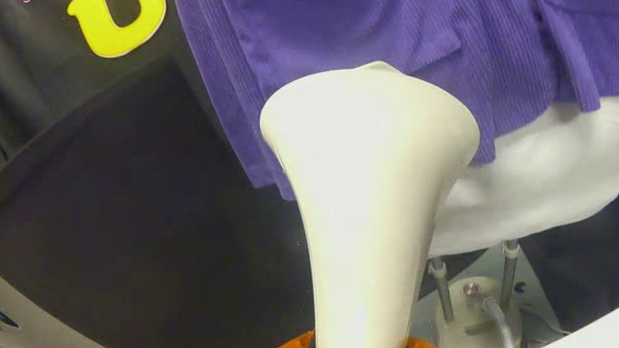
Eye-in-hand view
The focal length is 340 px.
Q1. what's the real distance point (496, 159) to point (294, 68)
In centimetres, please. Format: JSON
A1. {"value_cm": 17.2}

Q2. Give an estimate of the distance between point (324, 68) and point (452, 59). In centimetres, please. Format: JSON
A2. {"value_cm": 8.9}

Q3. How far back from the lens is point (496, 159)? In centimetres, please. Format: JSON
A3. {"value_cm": 23.5}

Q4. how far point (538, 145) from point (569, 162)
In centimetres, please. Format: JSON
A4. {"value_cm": 4.1}

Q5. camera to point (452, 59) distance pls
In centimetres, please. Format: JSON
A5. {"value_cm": 19.9}

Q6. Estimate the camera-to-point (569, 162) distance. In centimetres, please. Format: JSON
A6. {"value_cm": 22.4}

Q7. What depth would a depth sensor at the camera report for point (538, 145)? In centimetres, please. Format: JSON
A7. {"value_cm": 22.1}

